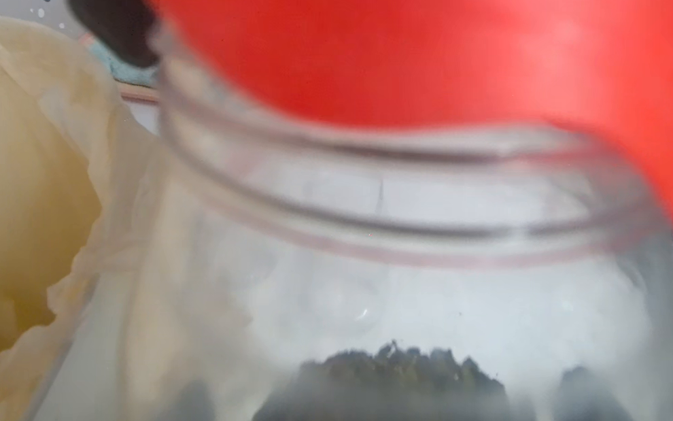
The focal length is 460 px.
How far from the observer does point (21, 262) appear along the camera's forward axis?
0.310m

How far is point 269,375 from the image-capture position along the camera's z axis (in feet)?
0.448

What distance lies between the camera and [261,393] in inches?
5.00

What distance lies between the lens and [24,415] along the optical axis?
4.21 inches

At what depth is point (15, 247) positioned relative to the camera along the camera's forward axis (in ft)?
0.987

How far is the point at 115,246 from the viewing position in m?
0.127

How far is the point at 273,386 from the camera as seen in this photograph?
12.8 centimetres

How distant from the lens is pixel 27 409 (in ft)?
0.351

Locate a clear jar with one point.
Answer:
[404,295]
